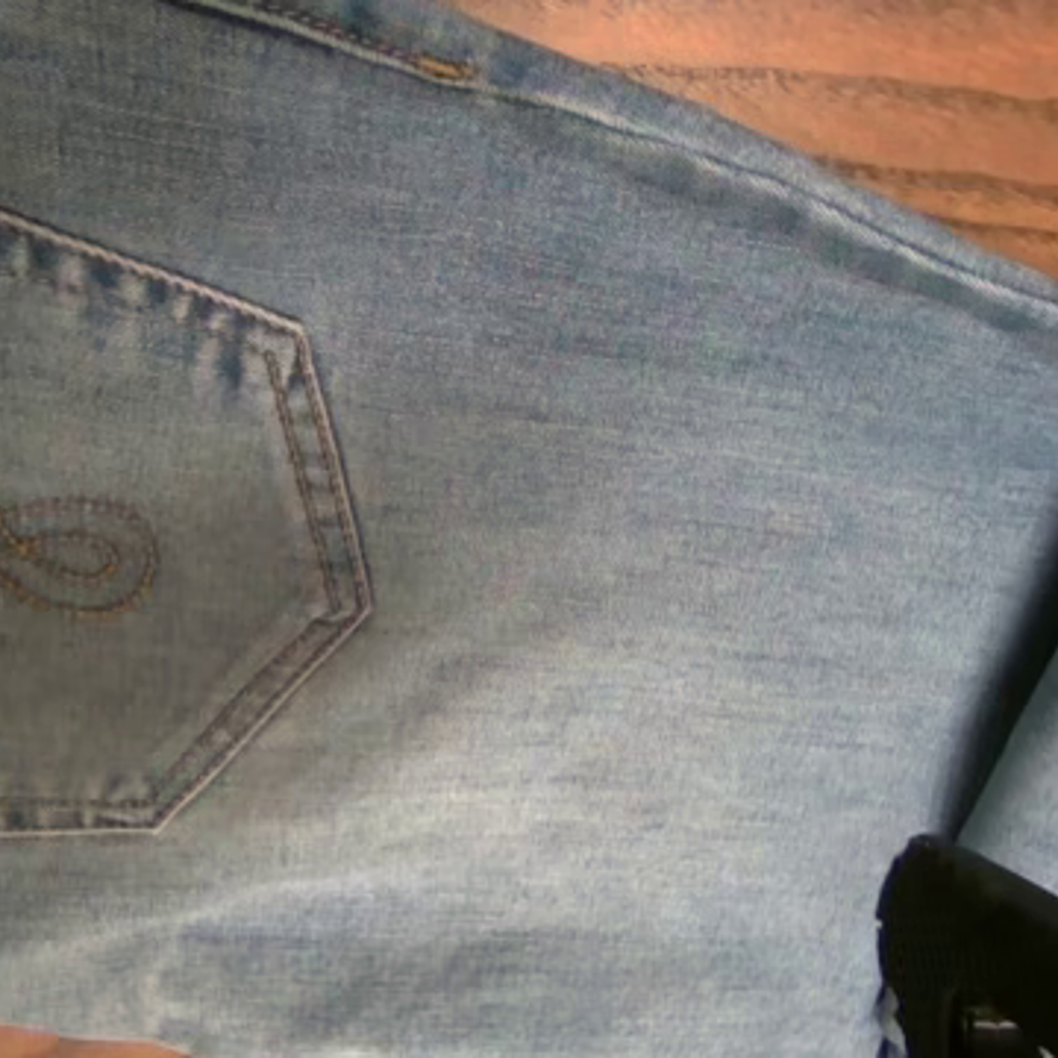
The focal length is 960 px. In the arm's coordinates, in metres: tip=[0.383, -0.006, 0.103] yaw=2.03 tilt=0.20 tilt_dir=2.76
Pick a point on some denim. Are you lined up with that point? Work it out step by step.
Denim: at (268, 456)
Going straight down, the gripper lands at: (356, 523)
Gap right in the image ~ -0.018 m
Gap up in the image ~ 0.015 m
Image right, in the arm's axes = (cos(yaw), sin(yaw)) = (cos(2.03), sin(2.03)) = (-0.443, 0.896)
Image up, in the arm's axes = (-sin(yaw), cos(yaw)) = (-0.896, -0.443)
Move = gap right * image right + gap up * image up = -0.018 * (-0.443, 0.896) + 0.015 * (-0.896, -0.443) = (-0.005, -0.023) m
New position = tip + move = (0.383, -0.006) + (-0.005, -0.023) = (0.378, -0.029) m
Length of the move = sqrt((-0.005)**2 + (-0.023)**2) = 0.024 m
Lined up (within 0.02 m)? 0.024 >= 0.02, so no
